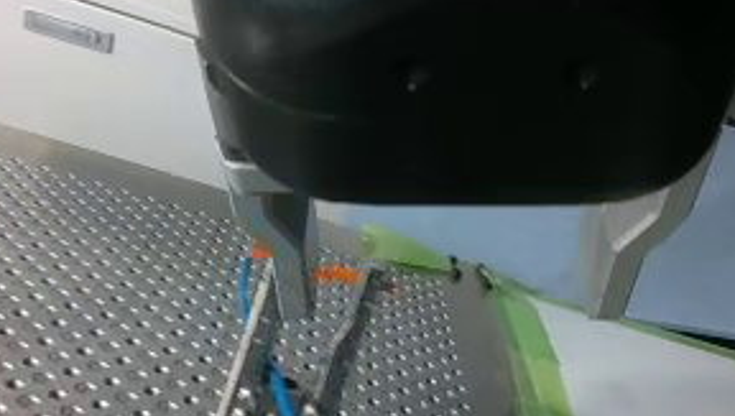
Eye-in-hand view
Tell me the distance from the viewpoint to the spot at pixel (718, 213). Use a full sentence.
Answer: The spot at pixel (718, 213) appears at a camera distance of 91.7 centimeters.
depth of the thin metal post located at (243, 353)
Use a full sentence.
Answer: The scene depth at the thin metal post located at (243, 353) is 21.2 centimeters.
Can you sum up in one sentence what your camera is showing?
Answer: A dark gripper with two grey fingers hangs over a perforated metal surface holding thin grey bars and blue and orange pieces, with green tape and pale panels nearby.
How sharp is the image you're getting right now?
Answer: Somewhat blurry and low-resolution
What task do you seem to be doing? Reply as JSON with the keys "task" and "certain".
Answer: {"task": "possibly reaching for or handling items on a perforated metal surface", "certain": false}
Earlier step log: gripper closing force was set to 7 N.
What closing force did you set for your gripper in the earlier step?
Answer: 7 N
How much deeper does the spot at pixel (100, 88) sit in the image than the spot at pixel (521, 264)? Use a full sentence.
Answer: The depth gap between the spot at pixel (521, 264) and the farther spot at pixel (100, 88) is 34.5 centimeters.
